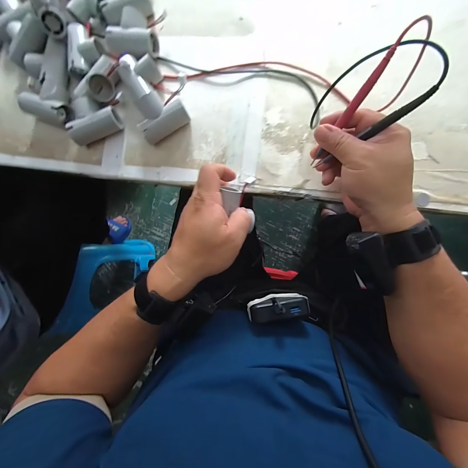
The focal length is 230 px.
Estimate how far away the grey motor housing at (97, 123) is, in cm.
35.1
